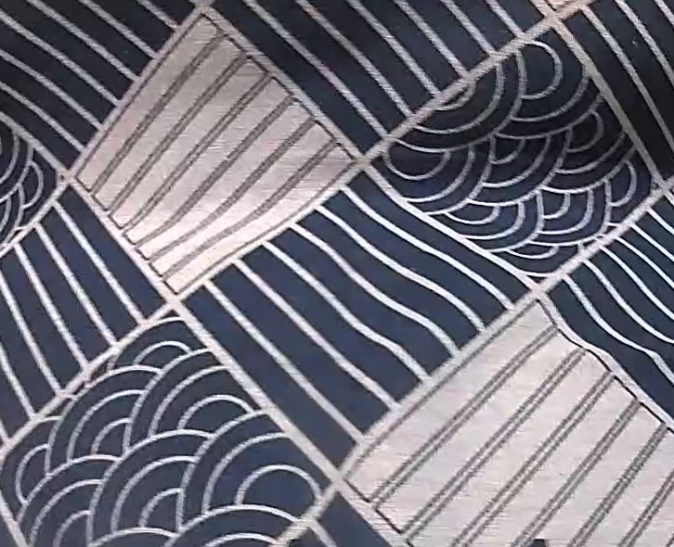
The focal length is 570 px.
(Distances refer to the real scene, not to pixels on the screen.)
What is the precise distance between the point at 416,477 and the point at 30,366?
0.118 m

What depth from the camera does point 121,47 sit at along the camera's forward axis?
0.169m

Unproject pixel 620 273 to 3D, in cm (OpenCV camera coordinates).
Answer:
(8.6, -0.3, 16.1)

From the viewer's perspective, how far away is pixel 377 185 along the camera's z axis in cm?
18.6

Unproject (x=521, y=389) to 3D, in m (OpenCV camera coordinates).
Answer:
(0.047, 0.029, 0.138)

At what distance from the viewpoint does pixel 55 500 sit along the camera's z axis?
12.8cm

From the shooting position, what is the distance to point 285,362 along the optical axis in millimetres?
146

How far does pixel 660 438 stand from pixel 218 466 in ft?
0.372

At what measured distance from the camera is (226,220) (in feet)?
0.606

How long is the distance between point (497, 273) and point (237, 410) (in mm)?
82

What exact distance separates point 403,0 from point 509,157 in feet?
0.201

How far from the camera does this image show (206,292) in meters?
0.165

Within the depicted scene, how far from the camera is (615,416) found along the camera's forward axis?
131mm

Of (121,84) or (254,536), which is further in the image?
(121,84)

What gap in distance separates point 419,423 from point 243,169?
102 mm

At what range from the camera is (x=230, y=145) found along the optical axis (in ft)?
0.603

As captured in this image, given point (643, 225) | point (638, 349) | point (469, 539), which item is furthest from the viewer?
point (643, 225)

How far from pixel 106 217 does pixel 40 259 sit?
27 mm

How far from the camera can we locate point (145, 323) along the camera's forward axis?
0.160 meters

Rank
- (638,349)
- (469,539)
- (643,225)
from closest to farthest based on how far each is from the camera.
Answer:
(469,539) → (638,349) → (643,225)

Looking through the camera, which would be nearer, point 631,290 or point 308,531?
point 308,531

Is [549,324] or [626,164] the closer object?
[549,324]

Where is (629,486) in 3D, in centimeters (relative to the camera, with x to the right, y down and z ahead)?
(7.2, 5.0, 12.0)
